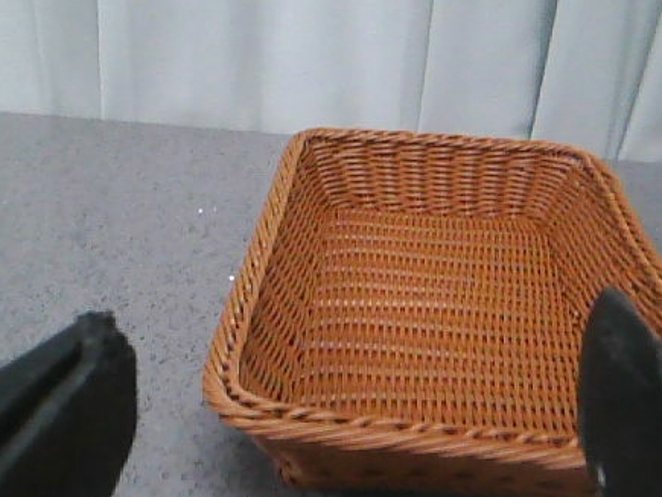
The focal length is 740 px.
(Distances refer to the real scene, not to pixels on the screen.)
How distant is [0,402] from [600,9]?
696 mm

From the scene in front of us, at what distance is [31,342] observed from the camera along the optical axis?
1.482 ft

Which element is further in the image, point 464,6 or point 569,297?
point 464,6

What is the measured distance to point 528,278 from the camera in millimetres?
519

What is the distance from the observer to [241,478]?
0.370 m

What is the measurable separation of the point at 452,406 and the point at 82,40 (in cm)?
51.8

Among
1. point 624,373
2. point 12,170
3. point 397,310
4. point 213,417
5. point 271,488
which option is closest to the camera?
point 624,373

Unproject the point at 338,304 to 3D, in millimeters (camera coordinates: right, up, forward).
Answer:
(5, -36, 477)

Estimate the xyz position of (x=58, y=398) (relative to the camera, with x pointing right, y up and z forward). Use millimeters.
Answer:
(-30, -16, 86)

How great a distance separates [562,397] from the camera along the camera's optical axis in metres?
0.411

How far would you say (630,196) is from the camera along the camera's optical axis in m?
0.676

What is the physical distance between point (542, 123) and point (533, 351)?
360 millimetres

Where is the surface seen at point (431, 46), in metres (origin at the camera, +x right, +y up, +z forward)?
(0.096, 0.194, 0.703)

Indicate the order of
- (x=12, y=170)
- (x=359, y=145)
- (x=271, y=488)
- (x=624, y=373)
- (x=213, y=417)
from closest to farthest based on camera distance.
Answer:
(x=624, y=373) → (x=271, y=488) → (x=213, y=417) → (x=359, y=145) → (x=12, y=170)

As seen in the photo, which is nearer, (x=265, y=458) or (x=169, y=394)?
(x=265, y=458)

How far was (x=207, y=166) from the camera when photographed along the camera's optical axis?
0.681 metres

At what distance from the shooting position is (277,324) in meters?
0.415

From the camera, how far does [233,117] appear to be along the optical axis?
0.762m

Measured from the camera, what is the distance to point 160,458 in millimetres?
379

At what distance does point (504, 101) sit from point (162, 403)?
47.2 centimetres

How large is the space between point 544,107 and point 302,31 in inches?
9.85

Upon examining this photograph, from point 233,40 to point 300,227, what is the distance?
290 millimetres

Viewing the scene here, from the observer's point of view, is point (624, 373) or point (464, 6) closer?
point (624, 373)
